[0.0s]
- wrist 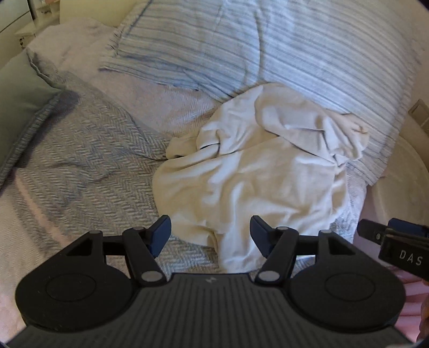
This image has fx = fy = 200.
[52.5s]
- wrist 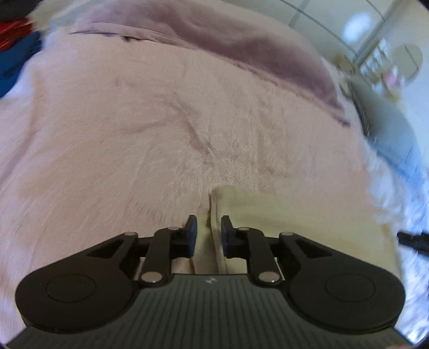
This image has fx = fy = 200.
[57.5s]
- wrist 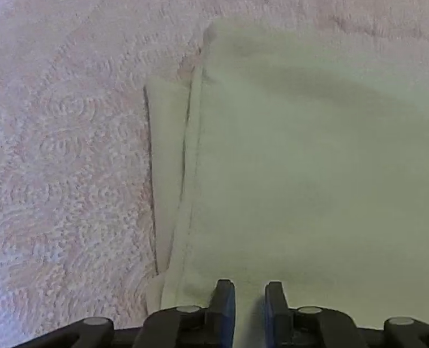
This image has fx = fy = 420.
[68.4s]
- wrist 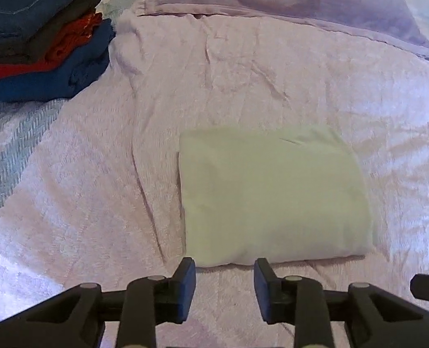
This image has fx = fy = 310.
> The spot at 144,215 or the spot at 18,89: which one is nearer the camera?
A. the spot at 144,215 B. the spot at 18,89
A. the spot at 144,215
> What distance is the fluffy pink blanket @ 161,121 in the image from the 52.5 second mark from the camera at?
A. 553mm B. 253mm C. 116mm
B. 253mm
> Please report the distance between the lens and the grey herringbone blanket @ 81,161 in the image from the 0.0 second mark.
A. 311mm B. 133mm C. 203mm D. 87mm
A. 311mm
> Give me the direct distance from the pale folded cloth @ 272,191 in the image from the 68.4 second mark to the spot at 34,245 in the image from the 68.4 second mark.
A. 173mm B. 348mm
B. 348mm
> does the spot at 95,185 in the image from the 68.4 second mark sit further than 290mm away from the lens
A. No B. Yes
B. Yes
